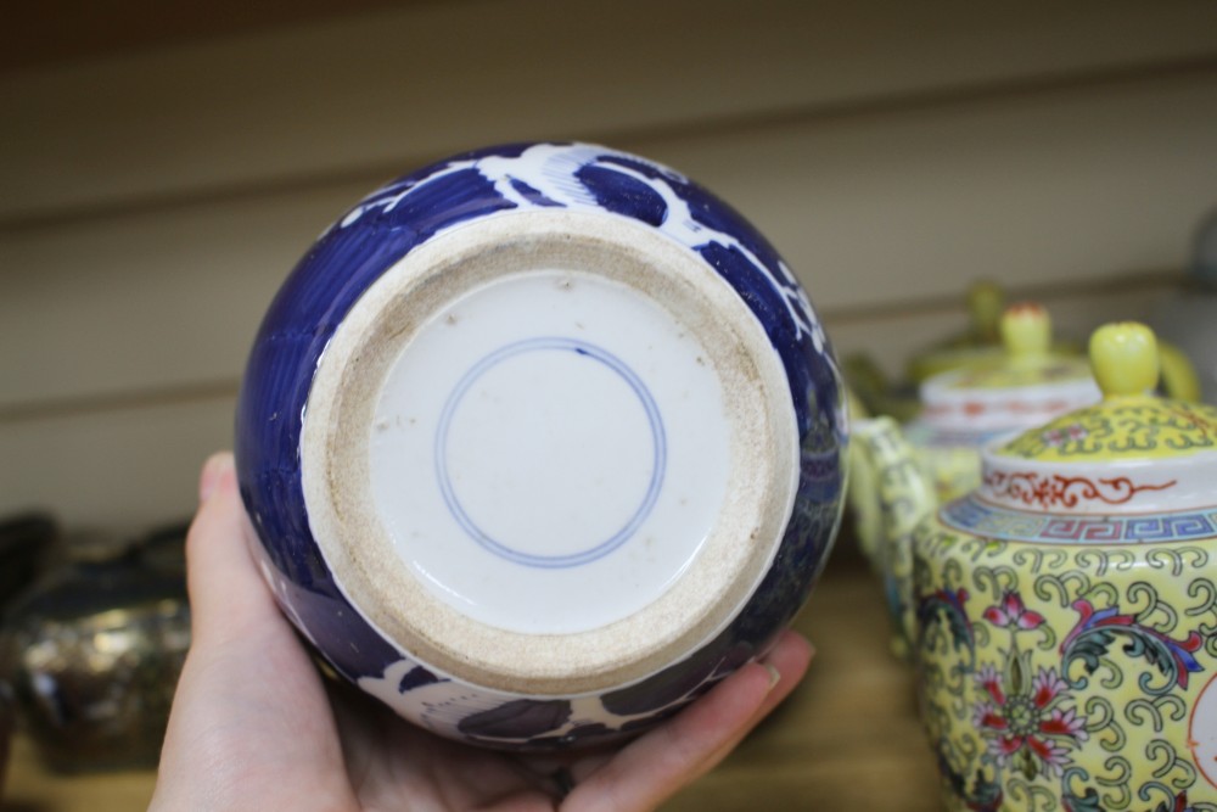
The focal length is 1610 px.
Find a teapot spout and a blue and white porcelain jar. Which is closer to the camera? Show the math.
Teapot spout: pixel (892, 513), depth ≈ 43.7 cm
Blue and white porcelain jar: pixel (543, 446), depth ≈ 34.2 cm
Comparison: 34.2 < 43.7
Answer: blue and white porcelain jar
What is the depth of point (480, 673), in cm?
34.0
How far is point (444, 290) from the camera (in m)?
0.343
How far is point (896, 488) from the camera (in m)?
0.437
